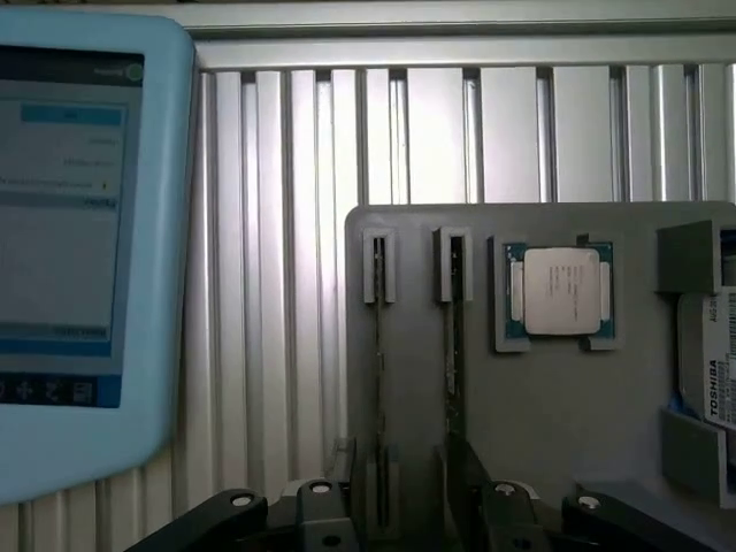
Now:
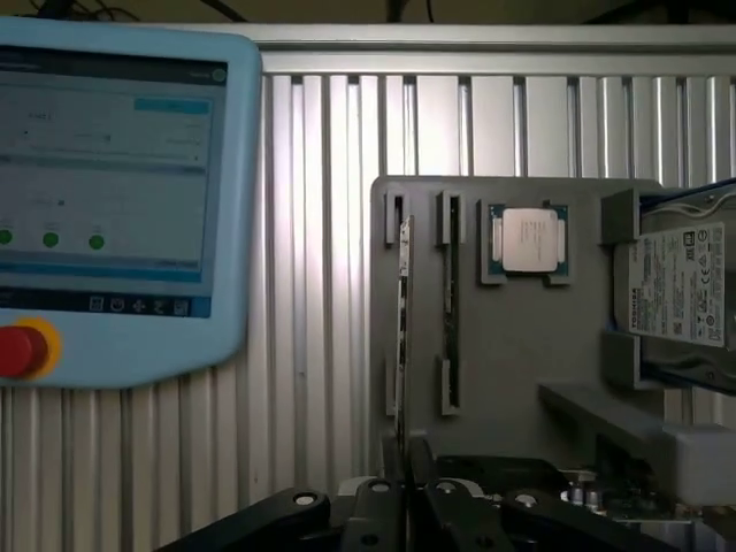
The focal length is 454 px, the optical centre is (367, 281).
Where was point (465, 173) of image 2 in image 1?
[473, 196]
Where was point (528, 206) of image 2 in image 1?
[559, 245]
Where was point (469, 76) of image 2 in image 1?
[478, 68]
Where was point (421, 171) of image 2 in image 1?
[414, 196]
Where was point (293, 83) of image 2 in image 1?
[244, 81]
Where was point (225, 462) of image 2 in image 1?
out of view
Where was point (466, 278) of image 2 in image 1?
[475, 343]
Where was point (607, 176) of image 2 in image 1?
[665, 198]
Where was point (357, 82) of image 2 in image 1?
[328, 78]
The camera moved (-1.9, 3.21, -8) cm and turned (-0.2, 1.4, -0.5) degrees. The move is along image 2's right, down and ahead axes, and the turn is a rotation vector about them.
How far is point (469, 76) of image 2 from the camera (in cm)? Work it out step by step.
Match in image 1: (478, 68)
Lens distortion: small
With the camera's turn undone = (478, 68) rotated by (0.2, -1.4, 0.5) degrees = (468, 68)
Disparity in y = 68 - 76 = -8 px, too small to triangulate
Depth by eye: about 32.6 cm
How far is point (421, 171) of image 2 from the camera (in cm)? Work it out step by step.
Match in image 1: (414, 196)
Lens distortion: small
With the camera's turn undone = (414, 196) rotated by (0.2, -1.4, 0.5) degrees = (404, 195)
Disparity in y = 195 - 171 = 24 px
Pixels from centre = 195 - 281 = -86 px
Depth = (focal length * move down - pixels from centre * move ahead) / disparity = (454 * 3.21 - (-86) * (-8)) / 24 = (1457.34 - 688) / 24 = 769.34 / 24 = 32.1 cm
